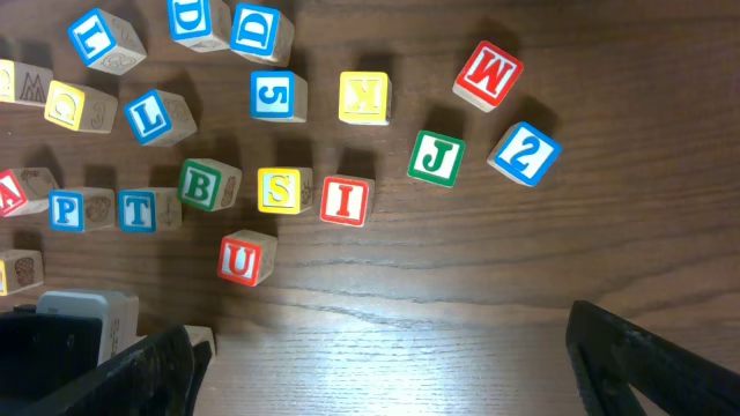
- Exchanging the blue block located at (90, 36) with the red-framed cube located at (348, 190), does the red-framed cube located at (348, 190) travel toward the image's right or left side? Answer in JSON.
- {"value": "left"}
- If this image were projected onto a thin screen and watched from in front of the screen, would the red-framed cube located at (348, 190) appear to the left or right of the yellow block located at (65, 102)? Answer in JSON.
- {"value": "right"}
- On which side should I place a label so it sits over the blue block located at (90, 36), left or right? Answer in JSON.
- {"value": "left"}
